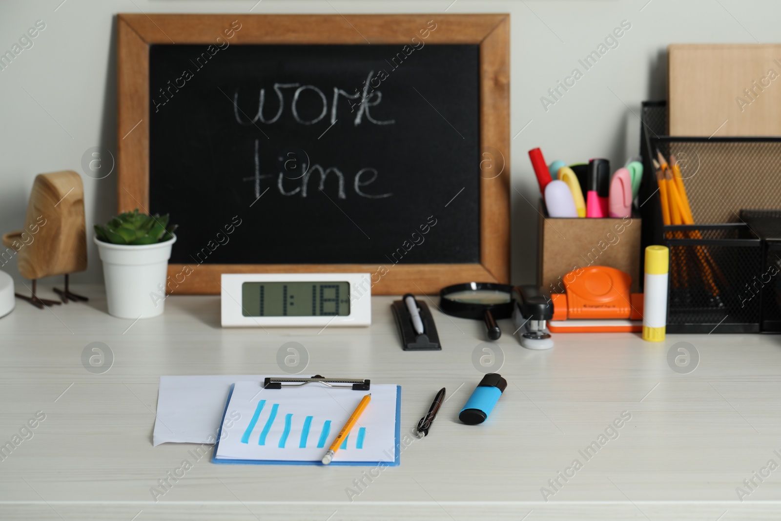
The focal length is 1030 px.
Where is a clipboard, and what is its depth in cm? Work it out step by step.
Position in the image: (293, 441)
Opposite edges: (219, 423), (399, 422)
Size in the image = √((399 − 219)² + (423 − 422)²) = 180 px
True size ≈ 16.6 cm
Distance = focal length × true size / size in the image = 1030 × 16.6 / 180 = 95.0 cm
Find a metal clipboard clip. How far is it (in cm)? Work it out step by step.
Position in the image: (318, 380)
Opposite edges: (263, 382), (370, 384)
Size in the image = √((370 − 263)² + (384 − 382)²) = 107 px
True size ≈ 10.3 cm
Distance = focal length × true size / size in the image = 1030 × 10.3 / 107 = 99.1 cm
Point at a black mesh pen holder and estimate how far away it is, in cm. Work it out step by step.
Position in the image: (712, 278)
Opposite edges: (711, 224), (714, 332)
Size in the image = √((714 − 711)² + (332 − 224)²) = 108 px
True size ≈ 11.9 cm
Distance = focal length × true size / size in the image = 1030 × 11.9 / 108 = 113.5 cm
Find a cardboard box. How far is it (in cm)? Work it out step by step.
Position in the image: (585, 247)
Opposite edges: (538, 251), (640, 243)
Size in the image = √((640 − 538)² + (251 − 243)²) = 102 px
True size ≈ 11.9 cm
Distance = focal length × true size / size in the image = 1030 × 11.9 / 102 = 120.2 cm
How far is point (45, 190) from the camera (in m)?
1.221
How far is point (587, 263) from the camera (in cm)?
120.7
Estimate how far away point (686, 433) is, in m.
0.917
